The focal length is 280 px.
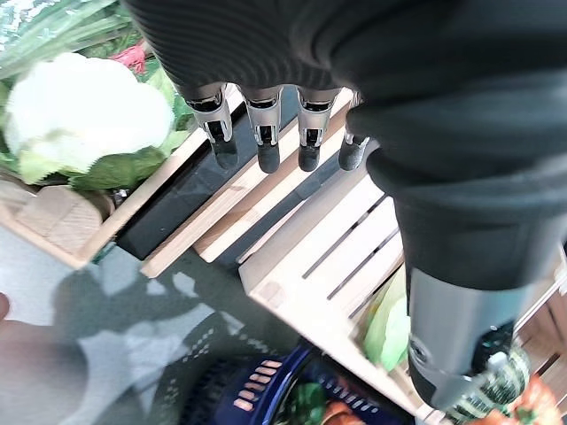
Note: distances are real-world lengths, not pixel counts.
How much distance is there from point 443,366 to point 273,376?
40.4 centimetres

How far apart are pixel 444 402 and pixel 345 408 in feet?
1.990

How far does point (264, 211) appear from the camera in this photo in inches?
12.58

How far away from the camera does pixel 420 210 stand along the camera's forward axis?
0.061 metres

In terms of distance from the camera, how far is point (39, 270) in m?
0.553

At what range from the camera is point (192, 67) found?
0.277 ft

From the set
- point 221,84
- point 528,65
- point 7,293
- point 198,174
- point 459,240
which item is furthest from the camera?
point 7,293

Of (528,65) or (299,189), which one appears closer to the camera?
(528,65)

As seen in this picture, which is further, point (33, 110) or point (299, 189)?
point (299, 189)

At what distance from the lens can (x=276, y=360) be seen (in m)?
0.467

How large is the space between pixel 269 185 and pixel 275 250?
3.27 inches

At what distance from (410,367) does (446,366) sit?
20mm

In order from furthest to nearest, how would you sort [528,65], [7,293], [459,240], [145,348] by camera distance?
[145,348] > [7,293] > [459,240] > [528,65]

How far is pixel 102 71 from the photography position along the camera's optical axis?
20.1 centimetres

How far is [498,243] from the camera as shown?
59 mm

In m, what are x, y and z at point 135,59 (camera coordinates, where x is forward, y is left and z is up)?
(0.231, 0.128, 0.141)

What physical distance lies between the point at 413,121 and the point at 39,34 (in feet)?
0.854

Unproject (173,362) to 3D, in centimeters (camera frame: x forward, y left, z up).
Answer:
(69.0, 29.0, -32.9)

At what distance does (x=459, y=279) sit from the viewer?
6.8 cm

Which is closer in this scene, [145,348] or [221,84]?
[221,84]

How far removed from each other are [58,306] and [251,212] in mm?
521

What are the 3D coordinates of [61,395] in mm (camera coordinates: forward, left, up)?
(548, 453, -328)

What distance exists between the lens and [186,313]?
71.6cm
